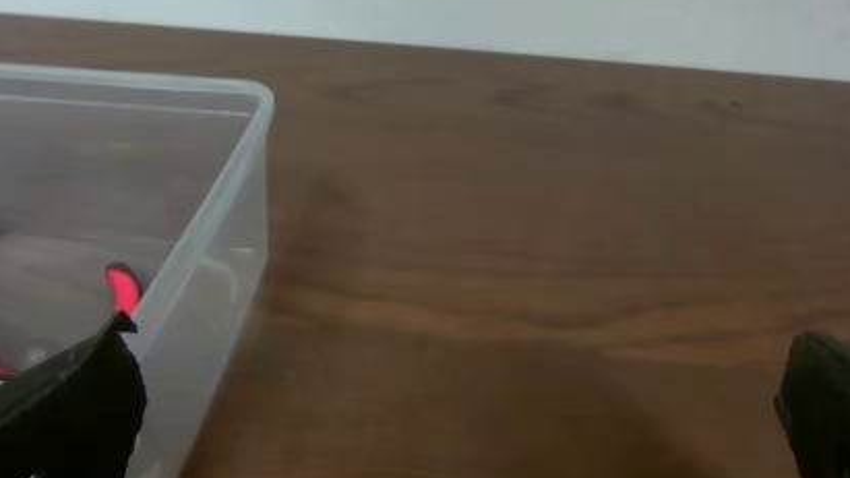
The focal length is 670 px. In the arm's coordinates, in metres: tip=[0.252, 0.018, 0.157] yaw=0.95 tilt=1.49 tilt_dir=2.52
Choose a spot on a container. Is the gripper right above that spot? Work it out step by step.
Container: at (104, 162)
Going straight down, the gripper lands: below the picture
Offset right in the picture ~ -0.177 m
Offset up in the picture ~ 0.221 m
Picture right, in the arm's axes = (cos(yaw), sin(yaw)) = (cos(0.95), sin(0.95)) = (0.582, 0.813)
Picture up, in the arm's axes = (-sin(yaw), cos(yaw)) = (-0.813, 0.582)
Move = offset right * picture right + offset up * picture up = -0.177 * (0.582, 0.813) + 0.221 * (-0.813, 0.582) = (-0.283, -0.015) m
Target = tip + move = (0.252, 0.018) + (-0.283, -0.015) = (-0.031, 0.003) m
Length of the move = sqrt((-0.283)**2 + (-0.015)**2) = 0.283 m
Lined up (within 0.02 m)? 0.283 >= 0.02, so no
